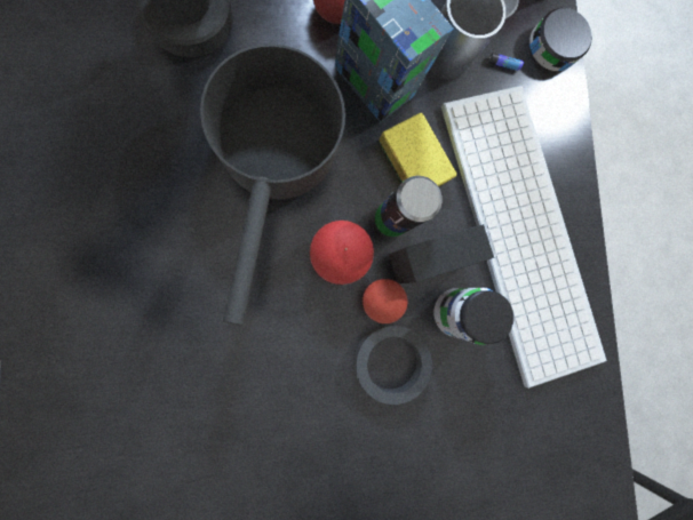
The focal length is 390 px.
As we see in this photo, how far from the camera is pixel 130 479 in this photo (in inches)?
19.71

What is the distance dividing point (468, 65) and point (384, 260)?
0.308m

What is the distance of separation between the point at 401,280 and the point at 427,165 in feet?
0.546

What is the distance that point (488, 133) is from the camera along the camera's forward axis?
1.901ft

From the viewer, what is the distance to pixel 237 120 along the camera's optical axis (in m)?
0.549

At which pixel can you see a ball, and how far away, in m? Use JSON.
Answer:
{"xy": [384, 301], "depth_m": 0.498}

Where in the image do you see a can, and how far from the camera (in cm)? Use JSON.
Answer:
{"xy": [408, 206], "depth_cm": 43.4}

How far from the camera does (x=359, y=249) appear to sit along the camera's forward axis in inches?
19.04

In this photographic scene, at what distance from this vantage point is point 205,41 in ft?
1.726

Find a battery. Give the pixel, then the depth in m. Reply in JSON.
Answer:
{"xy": [506, 62], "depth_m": 0.596}

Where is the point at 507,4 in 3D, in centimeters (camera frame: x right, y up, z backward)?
(25.1, 40.0, -61.0)

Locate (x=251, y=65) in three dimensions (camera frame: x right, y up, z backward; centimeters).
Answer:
(-12.1, 24.8, -49.6)

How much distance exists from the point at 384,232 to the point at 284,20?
0.346 metres

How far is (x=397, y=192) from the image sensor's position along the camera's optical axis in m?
0.438

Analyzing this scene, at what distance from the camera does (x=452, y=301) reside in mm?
507

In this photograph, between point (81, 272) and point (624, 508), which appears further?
point (624, 508)

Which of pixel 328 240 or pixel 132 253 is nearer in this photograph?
pixel 328 240

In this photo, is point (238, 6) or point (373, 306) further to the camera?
point (238, 6)

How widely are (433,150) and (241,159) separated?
0.271 meters

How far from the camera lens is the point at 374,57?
47.4cm
